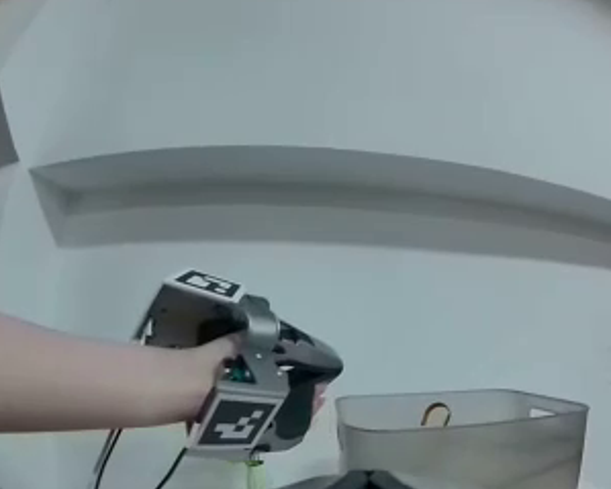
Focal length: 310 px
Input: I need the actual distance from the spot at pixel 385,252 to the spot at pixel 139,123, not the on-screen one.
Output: It's about 25 in.
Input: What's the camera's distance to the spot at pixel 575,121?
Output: Maybe 28 in.
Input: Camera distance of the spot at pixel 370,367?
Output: 26 in, roughly.
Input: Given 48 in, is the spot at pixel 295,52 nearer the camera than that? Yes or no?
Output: yes
